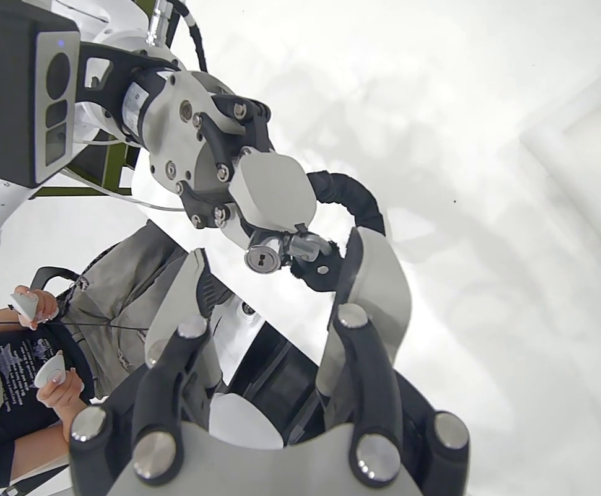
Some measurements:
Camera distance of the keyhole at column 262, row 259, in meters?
0.151 meters

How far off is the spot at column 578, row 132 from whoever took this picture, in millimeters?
288 millimeters

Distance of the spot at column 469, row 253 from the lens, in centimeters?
36.4 centimeters

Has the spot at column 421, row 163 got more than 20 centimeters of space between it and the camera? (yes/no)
yes

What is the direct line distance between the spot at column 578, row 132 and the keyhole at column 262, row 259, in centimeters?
34.4 centimeters

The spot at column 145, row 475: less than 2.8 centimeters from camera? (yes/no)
no

